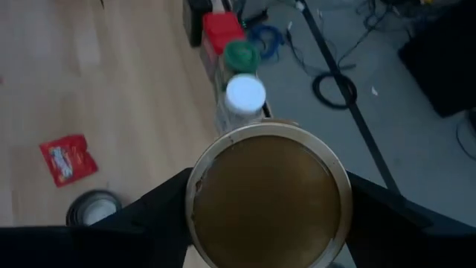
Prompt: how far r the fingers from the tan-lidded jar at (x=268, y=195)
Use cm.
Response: 2.6 cm.

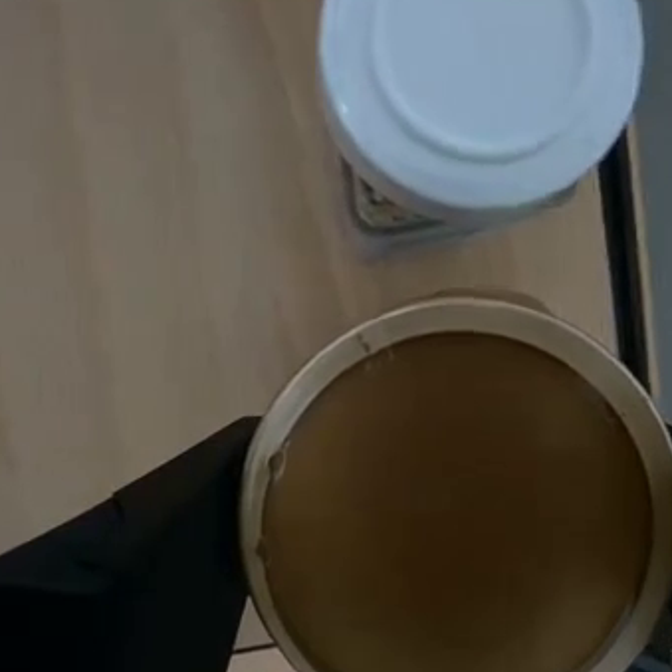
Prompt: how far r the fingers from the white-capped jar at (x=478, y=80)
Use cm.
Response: 5.7 cm.

